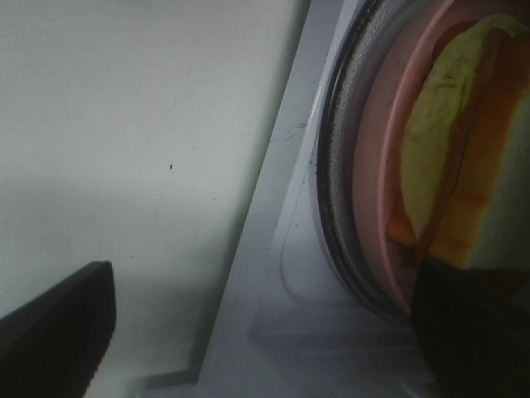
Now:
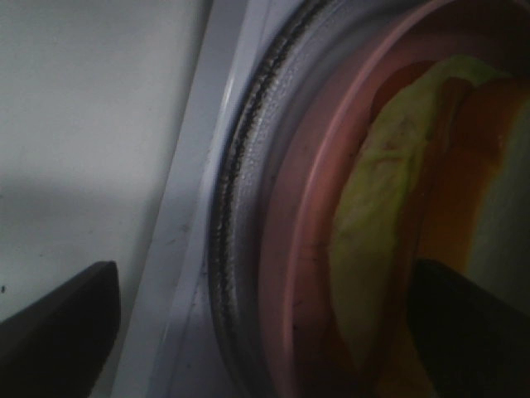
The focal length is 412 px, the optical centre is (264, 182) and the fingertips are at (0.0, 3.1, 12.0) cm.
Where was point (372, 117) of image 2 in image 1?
[435, 55]
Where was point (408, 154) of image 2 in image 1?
[461, 83]
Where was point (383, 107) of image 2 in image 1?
[445, 46]
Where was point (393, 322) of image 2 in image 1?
[446, 205]
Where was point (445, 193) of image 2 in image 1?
[488, 111]
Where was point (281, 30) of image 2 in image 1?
out of view
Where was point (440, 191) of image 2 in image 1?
[484, 110]
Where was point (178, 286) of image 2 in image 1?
[293, 173]
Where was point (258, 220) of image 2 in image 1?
[353, 133]
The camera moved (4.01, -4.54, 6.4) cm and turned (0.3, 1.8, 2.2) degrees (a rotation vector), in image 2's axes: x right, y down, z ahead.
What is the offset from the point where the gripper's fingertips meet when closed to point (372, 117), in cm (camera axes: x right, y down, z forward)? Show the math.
Match in image 1: (435, 55)
Lens distortion: small
With the camera's turn undone = (435, 55) rotated by (-0.3, -1.8, -2.2) degrees = (415, 53)
Shift in y = 53 - 117 = -64 px
Pixels from centre = 53 - 182 = -129 px
Depth = (focal length × move down - pixels from centre × move ahead) / shift = (412 × (-4.54) - (-129) × 6.4) / (-64) = (-1870.48 - (-825.6)) / (-64) = -1044.88 / (-64) = 16.3 cm
Right of the camera = (x - centre x) × depth / focal length = (372 - 264) × 16.3 / 412 = 4.3 cm
Down from the camera = (y - centre y) × depth / focal length = (117 - 182) × 16.3 / 412 = -2.6 cm
From the fingertips = (right, down, depth) - fingertips = (4.3, -2.6, 16.3) - (0.0, 3.1, 12.0) = (4.3, -5.7, 4.3) cm
Would the fingertips close on that exact spot? no
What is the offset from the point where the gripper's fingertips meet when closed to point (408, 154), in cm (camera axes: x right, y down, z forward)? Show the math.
Match in image 1: (461, 83)
Lens distortion: small
With the camera's turn undone = (461, 83) rotated by (-0.3, -1.8, -2.2) degrees = (441, 80)
Shift in y = 80 - 154 = -74 px
Pixels from centre = 80 - 182 = -102 px
Depth = (focal length × move down - pixels from centre × move ahead) / shift = (412 × (-4.54) - (-102) × 6.4) / (-74) = (-1870.48 - (-652.8)) / (-74) = -1217.68 / (-74) = 16.5 cm
Right of the camera = (x - centre x) × depth / focal length = (408 - 264) × 16.5 / 412 = 5.8 cm
Down from the camera = (y - centre y) × depth / focal length = (154 - 182) × 16.5 / 412 = -1.1 cm
From the fingertips = (right, down, depth) - fingertips = (5.8, -1.1, 16.5) - (0.0, 3.1, 12.0) = (5.8, -4.2, 4.5) cm
Would the fingertips close on that exact spot? no
